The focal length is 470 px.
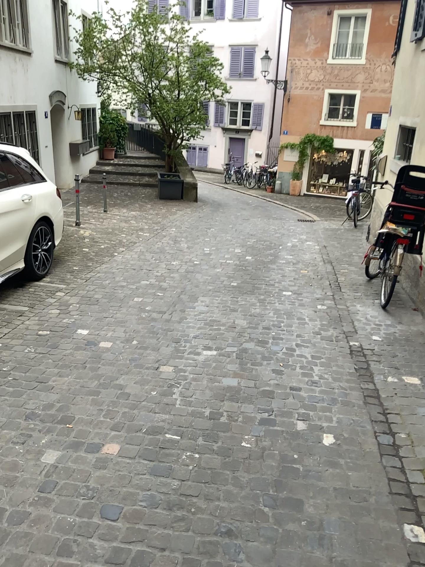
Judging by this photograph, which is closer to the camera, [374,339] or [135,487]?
[135,487]

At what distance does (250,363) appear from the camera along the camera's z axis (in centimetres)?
344

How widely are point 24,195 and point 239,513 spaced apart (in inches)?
157

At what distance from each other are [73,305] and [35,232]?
1026mm

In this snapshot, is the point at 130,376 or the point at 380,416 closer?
the point at 380,416

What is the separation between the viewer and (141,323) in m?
4.09

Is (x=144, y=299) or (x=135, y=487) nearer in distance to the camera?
(x=135, y=487)

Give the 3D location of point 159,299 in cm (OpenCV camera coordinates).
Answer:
(-52, 21, 465)

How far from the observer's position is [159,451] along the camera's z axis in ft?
7.91

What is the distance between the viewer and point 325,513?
204 cm

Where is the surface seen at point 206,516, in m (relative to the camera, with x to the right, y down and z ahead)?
(-0.02, 1.01, 2.00)

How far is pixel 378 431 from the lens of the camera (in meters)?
2.64

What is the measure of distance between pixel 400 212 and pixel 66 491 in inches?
146

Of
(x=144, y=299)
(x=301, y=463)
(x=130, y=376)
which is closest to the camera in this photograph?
(x=301, y=463)

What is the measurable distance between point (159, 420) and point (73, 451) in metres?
0.51

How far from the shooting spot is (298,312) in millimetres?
4434

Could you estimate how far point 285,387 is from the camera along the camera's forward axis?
10.2 feet

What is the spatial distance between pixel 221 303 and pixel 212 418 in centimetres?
195

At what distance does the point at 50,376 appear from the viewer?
3.13 meters

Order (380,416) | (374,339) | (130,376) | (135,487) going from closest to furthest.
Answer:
(135,487)
(380,416)
(130,376)
(374,339)

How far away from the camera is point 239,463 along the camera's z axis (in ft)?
7.73

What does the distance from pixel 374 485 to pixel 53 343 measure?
248 cm

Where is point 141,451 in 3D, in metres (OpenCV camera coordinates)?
(-0.36, 0.89, 2.40)
